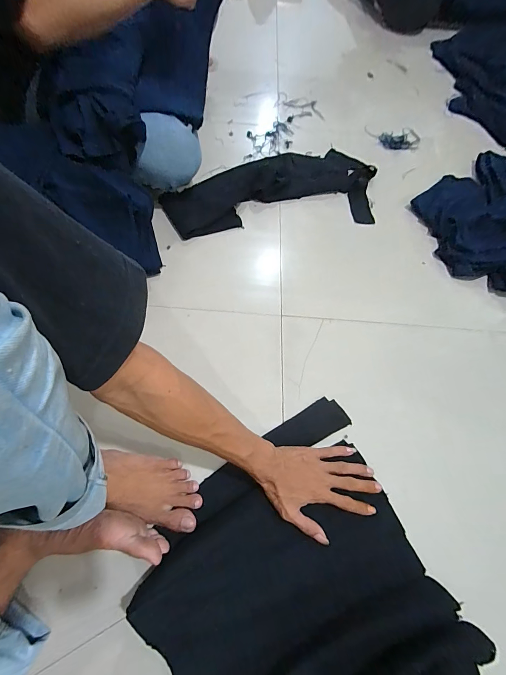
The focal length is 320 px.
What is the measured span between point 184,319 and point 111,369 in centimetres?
36.7

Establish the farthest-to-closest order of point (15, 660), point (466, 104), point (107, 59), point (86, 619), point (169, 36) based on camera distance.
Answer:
point (466, 104), point (169, 36), point (107, 59), point (86, 619), point (15, 660)

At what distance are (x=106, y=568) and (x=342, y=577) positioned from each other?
1.027 ft

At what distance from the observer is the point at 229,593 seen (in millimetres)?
357

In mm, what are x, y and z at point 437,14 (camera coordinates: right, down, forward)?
(680, -1209, 1419)

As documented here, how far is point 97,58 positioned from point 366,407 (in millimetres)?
766

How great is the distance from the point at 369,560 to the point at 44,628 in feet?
1.400

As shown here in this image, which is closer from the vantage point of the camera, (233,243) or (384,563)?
(384,563)

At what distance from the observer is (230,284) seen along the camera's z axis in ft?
2.109

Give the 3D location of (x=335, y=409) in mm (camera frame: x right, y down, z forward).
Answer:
(130, 124, 534)

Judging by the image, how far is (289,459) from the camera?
1.459ft

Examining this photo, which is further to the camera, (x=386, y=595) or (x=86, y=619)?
(x=386, y=595)

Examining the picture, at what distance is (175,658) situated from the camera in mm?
327

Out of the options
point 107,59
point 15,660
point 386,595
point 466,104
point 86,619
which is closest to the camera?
point 15,660

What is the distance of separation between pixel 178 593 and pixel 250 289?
494 millimetres

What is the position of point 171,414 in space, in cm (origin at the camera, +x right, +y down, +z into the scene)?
(-8.2, 7.7, 29.4)

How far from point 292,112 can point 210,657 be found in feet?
3.934

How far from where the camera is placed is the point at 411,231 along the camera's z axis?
784mm

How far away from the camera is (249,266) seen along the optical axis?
669mm

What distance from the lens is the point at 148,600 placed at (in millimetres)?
323

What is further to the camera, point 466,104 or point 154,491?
point 466,104

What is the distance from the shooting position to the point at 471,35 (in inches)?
54.39

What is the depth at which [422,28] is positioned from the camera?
4.792ft
